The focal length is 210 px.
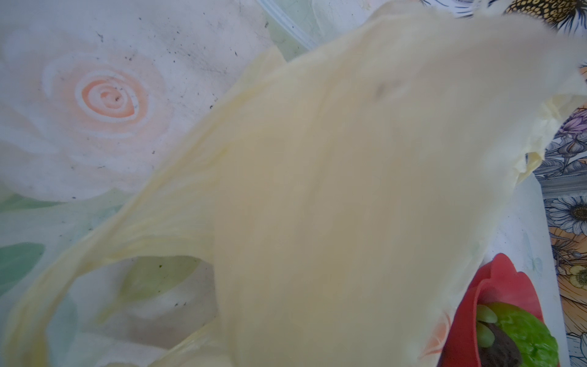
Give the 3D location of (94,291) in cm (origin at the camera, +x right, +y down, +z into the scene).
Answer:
(-10.1, 5.6, 10.8)

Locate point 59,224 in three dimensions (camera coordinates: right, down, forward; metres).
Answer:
(-0.118, 0.023, 0.107)

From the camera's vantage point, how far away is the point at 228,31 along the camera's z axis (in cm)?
18.1

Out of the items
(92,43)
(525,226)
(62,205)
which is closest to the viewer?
(62,205)

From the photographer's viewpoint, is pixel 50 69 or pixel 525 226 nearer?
pixel 50 69

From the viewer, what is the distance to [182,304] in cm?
12.6

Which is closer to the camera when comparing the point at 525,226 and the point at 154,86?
the point at 154,86

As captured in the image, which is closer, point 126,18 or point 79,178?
point 79,178

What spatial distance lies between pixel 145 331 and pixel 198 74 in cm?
16.2

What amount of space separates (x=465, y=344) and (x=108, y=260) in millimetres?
290

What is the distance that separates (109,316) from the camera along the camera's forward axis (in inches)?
4.29

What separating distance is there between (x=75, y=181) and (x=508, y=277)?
451 mm

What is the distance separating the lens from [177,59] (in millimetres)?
154

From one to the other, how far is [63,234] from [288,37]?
0.230 metres

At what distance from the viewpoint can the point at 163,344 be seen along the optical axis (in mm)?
117

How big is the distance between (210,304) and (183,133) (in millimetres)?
109

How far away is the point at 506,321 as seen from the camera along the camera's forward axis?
0.248m

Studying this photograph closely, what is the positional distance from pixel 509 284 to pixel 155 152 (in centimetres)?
43.9

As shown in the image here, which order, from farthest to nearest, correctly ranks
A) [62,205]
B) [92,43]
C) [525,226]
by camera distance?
[525,226]
[92,43]
[62,205]

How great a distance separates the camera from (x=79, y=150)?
11.7 centimetres

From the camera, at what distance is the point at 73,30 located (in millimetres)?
126

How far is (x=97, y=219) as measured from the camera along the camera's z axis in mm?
114

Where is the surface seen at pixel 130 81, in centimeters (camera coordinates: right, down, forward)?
(-10.3, -5.9, 13.6)
